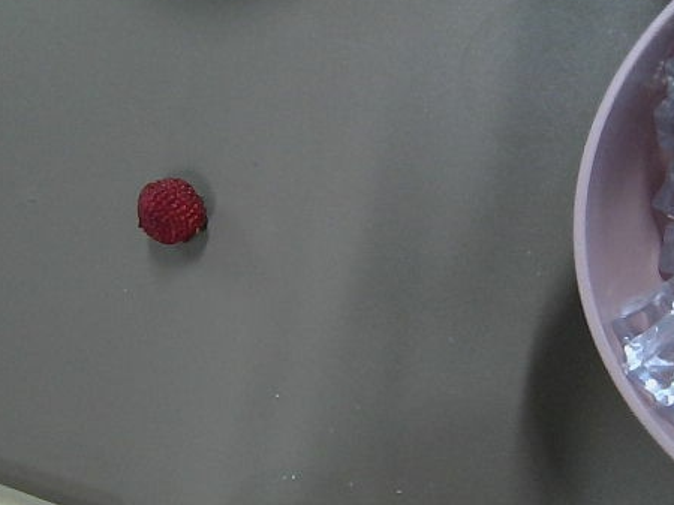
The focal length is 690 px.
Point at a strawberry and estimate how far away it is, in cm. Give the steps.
Position in the image: (172, 212)
Edge pixels: (138, 211), (207, 211)
Size in the image = 207 - 138 = 69 px
Physical size ≈ 3.2 cm
Depth = focal length · physical size / size in the image = 690 · 3.2 / 69 = 32.0 cm
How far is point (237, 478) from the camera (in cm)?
33.7
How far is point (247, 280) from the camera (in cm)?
34.0
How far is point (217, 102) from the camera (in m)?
0.347
